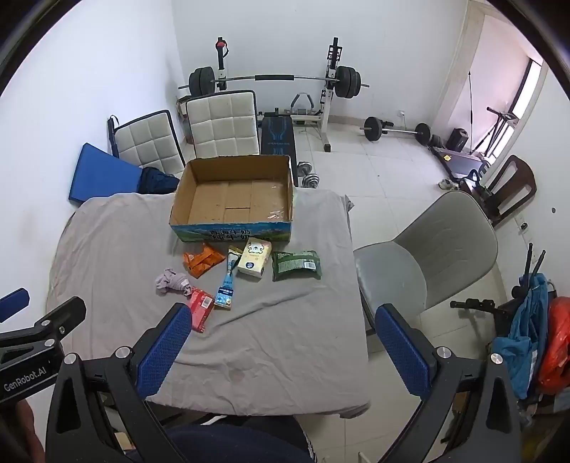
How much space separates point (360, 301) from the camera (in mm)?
551

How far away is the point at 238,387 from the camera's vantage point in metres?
0.430

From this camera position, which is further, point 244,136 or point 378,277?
point 244,136

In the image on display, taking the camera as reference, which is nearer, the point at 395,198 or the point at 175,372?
the point at 175,372

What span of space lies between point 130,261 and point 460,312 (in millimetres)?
1980

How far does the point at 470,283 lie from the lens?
0.616 m

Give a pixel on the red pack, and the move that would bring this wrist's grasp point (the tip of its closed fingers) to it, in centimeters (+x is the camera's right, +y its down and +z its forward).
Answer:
[200,308], offset (-21.1, 13.0, 37.6)

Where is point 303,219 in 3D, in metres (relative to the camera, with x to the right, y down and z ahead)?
(0.059, -0.070, 0.670)

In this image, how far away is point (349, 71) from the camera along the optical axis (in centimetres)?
137.1

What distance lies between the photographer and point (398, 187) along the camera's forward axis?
1.756 m

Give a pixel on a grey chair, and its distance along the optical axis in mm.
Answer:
(428, 256), 853 mm

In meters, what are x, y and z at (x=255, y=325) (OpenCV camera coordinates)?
(-0.069, 0.205, 0.510)

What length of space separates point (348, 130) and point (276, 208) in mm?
2052

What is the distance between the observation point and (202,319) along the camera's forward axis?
0.497 metres

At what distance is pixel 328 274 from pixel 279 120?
5.831 ft

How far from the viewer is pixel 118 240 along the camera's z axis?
1.986 ft

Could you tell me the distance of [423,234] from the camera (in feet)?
2.785

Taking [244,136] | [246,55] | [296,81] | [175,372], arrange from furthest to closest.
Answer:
[296,81] → [246,55] → [244,136] → [175,372]

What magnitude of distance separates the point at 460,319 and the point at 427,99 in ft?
7.777
